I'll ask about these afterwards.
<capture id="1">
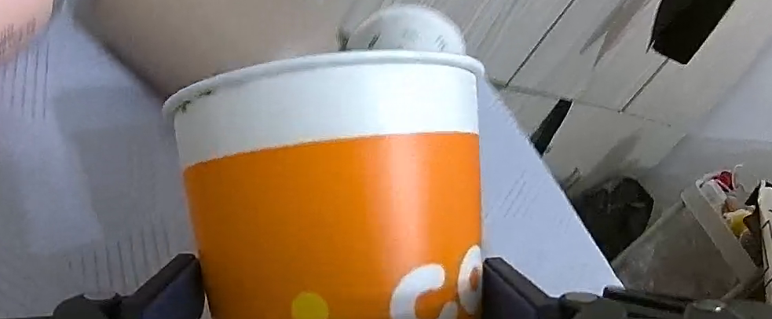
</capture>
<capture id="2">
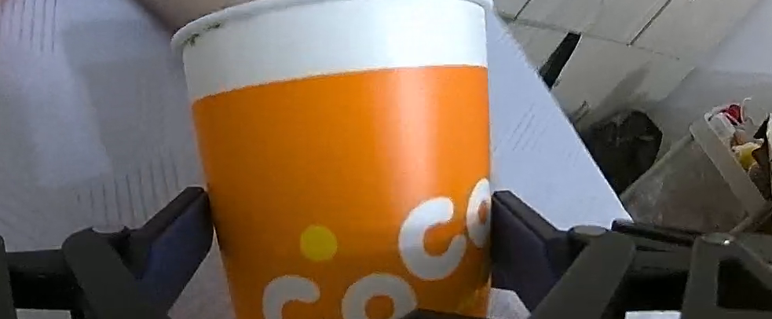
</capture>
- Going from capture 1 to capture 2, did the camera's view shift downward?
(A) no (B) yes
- B
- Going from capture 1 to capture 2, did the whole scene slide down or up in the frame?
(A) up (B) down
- A
